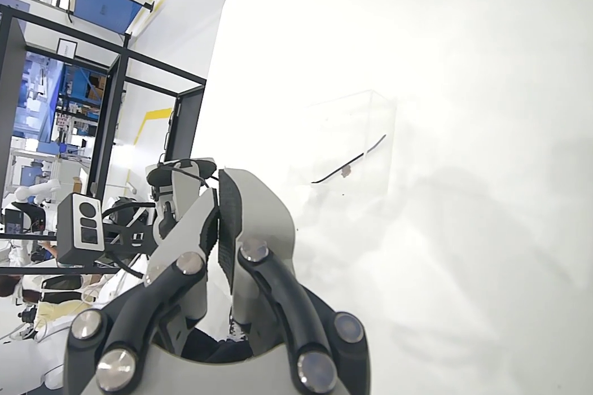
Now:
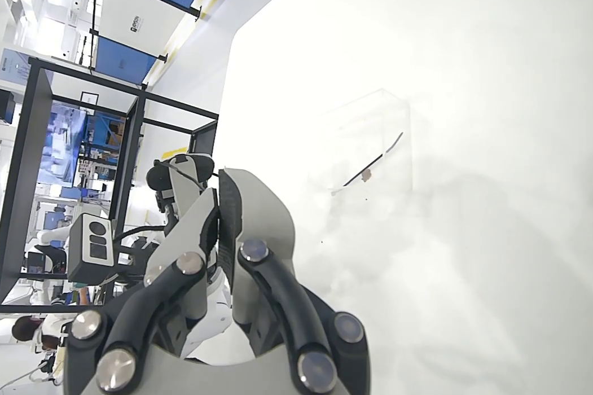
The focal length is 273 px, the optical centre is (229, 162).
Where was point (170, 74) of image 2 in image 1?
[156, 26]
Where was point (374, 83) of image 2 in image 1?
[366, 78]
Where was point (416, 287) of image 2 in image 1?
[379, 282]
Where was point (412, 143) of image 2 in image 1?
[394, 146]
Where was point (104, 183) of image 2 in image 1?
[84, 139]
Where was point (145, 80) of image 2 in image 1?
[128, 30]
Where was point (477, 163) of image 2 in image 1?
[452, 177]
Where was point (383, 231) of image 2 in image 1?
[356, 227]
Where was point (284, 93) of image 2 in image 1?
[274, 72]
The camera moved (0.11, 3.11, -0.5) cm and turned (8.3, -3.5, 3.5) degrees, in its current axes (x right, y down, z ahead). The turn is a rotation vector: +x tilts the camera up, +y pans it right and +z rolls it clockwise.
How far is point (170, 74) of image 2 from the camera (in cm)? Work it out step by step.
In image 1: (156, 26)
Lens distortion: small
Without the rotation = (156, 26) rotated by (-8.3, 3.5, -3.5) degrees = (171, 78)
Disparity in y = 78 - 74 = 4 px, too small to triangulate
Depth ≈ 397.8 cm
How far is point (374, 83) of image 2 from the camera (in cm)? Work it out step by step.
In image 1: (366, 78)
Lens distortion: small
Without the rotation = (366, 78) rotated by (-8.3, 3.5, -3.5) degrees = (378, 109)
Disparity in y = 109 - 83 = 26 px
Pixels from centre = 109 - 162 = -53 px
Depth = (focal length · move down - pixels from centre · move ahead) / disparity = (273 · 3.11 - (-53) · (-0.5)) / 26 = (849.03 - 26.5) / 26 = 822.53 / 26 = 31.6 cm
